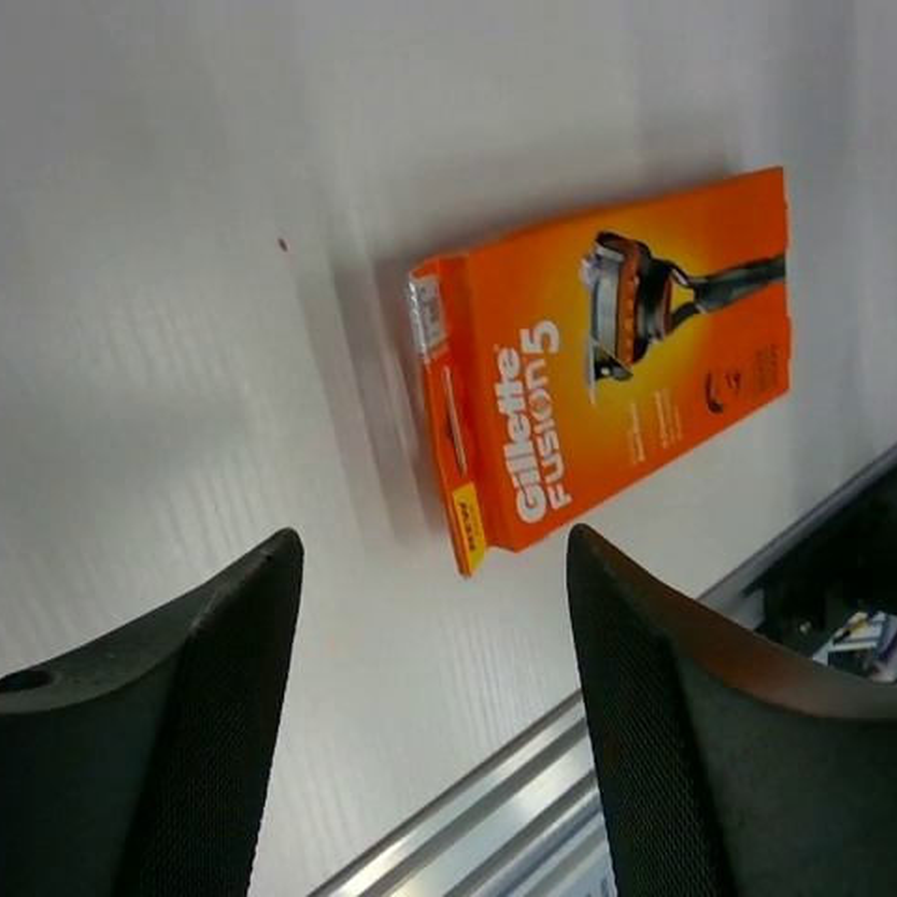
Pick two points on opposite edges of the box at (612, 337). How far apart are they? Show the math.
True size ≈ 10.0 cm
Edges: (584, 214), (644, 476)
Size in the image = √((644 − 584)² + (476 − 214)²) = 269 px
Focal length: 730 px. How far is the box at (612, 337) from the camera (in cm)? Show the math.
Distance = focal length × true size ÷ size in the image = 730 × 10.0 ÷ 269 = 27.1 cm
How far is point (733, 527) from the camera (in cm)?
36.9
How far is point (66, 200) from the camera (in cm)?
17.0
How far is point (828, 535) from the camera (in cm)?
41.3
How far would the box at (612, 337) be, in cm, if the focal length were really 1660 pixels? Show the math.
Distance = focal length × true size ÷ size in the image = 1660 × 10.0 ÷ 269 = 61.7 cm
